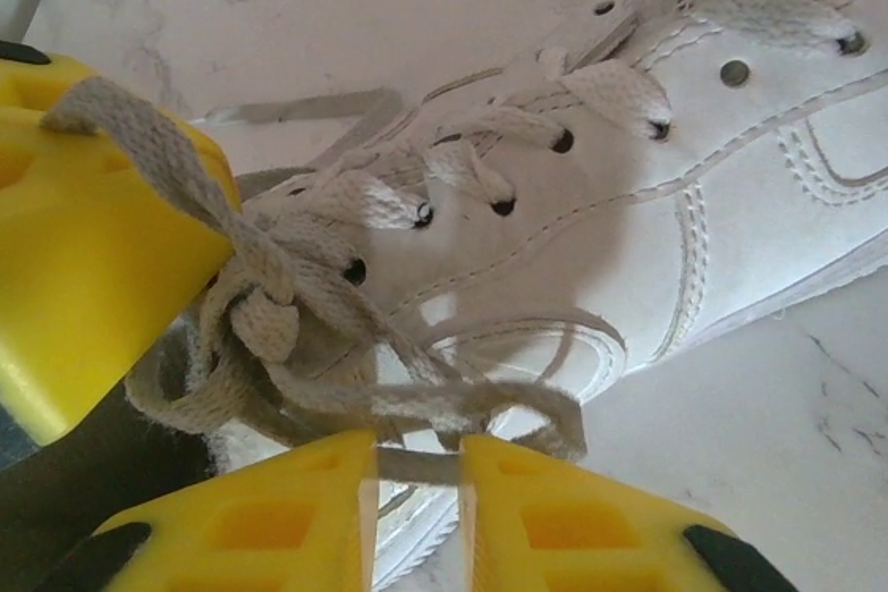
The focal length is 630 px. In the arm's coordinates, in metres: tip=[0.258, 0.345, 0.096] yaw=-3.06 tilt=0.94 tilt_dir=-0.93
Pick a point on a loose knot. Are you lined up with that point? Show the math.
Loose knot: at (266, 314)
Going straight down, the gripper lands at: (428, 463)
Offset right in the image ~ -0.008 m
Offset up in the image ~ 0.020 m
Image right, in the arm's axes = (cos(yaw), sin(yaw)) = (cos(-3.06), sin(-3.06)) = (-0.997, -0.082)
Image up, in the arm's axes = (-sin(yaw), cos(yaw)) = (0.082, -0.997)
Move = offset right * image right + offset up * image up = -0.008 * (-0.997, -0.082) + 0.020 * (0.082, -0.997) = (0.010, -0.019) m
Goal = tip + move = (0.258, 0.345) + (0.010, -0.019) = (0.268, 0.326) m
Length of the move = sqrt(0.010**2 + (-0.019)**2) = 0.021 m
Lined up (within 0.02 m)? 0.021 >= 0.02, so no
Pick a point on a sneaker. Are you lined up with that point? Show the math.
Sneaker: at (735, 203)
Going straight down, the gripper lands at: (428, 463)
Offset right in the image ~ 0.045 m
Offset up in the image ~ 0.038 m
Image right, in the arm's axes = (cos(yaw), sin(yaw)) = (cos(-3.06), sin(-3.06)) = (-0.997, -0.082)
Image up, in the arm's axes = (-sin(yaw), cos(yaw)) = (0.082, -0.997)
Move = offset right * image right + offset up * image up = 0.045 * (-0.997, -0.082) + 0.038 * (0.082, -0.997) = (-0.042, -0.042) m
Goal = tip + move = (0.258, 0.345) + (-0.042, -0.042) = (0.216, 0.303) m
Length of the move = sqrt((-0.042)**2 + (-0.042)**2) = 0.059 m
Lined up (within 0.02 m)? 0.059 >= 0.02, so no
